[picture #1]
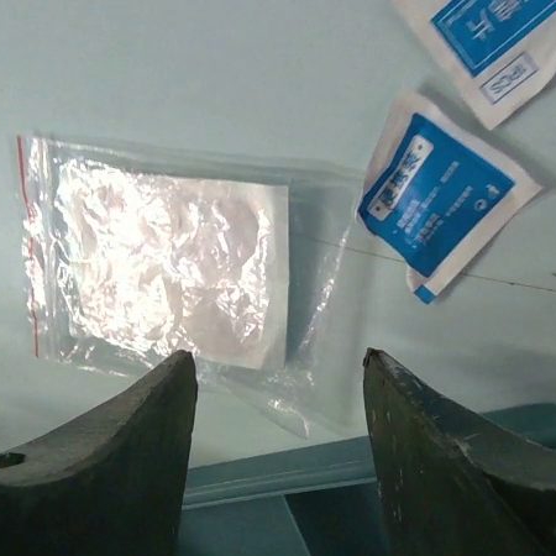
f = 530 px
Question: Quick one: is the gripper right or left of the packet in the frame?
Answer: left

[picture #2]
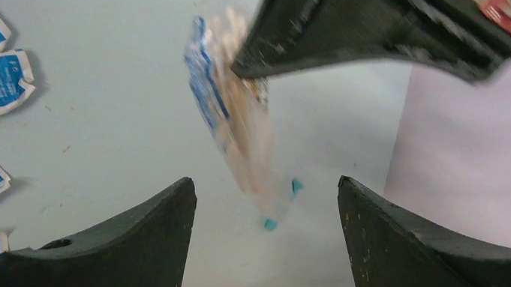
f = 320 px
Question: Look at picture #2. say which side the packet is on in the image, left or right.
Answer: left

